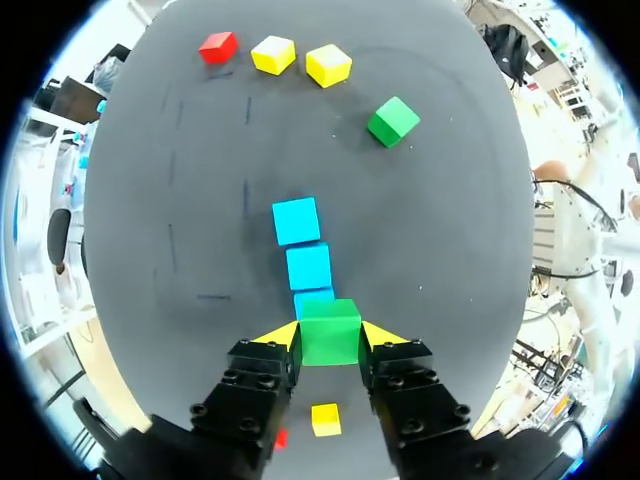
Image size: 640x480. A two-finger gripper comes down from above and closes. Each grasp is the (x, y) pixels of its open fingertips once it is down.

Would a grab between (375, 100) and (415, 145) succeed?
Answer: Yes

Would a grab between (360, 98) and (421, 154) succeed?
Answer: Yes

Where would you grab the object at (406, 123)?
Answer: [[368, 108], [409, 146]]

